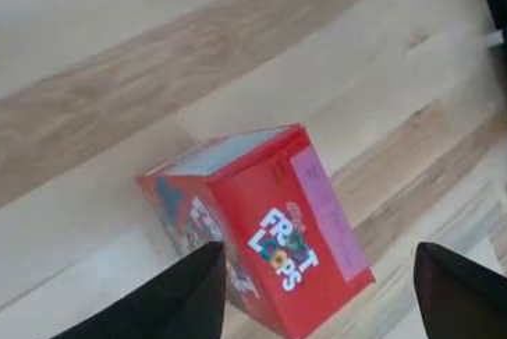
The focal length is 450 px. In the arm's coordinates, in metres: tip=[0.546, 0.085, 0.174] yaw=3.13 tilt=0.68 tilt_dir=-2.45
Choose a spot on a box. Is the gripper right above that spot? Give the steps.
Box: pixel (243, 194)
Spot straight below the gripper: (138, 234)
Offset right in the picture ≈ 0.005 m
Offset up in the picture ≈ 0.019 m
Picture right, in the arm's axes = (cos(yaw), sin(yaw)) = (cos(3.13), sin(3.13)) = (-1.000, 0.012)
Picture up, in the arm's axes = (-sin(yaw), cos(yaw)) = (-0.012, -1.000)
Move = offset right · picture right + offset up · picture up = 0.005 · (-1.000, 0.012) + 0.019 · (-0.012, -1.000) = (-0.005, -0.019) m
Goal = tip + move = (0.546, 0.085) + (-0.005, -0.019) = (0.541, 0.066) m
Distance to move = √((-0.005)² + (-0.019)²) = 0.01965 m
Lined up (within 0.02 m)? 0.01965 < 0.02, so yes
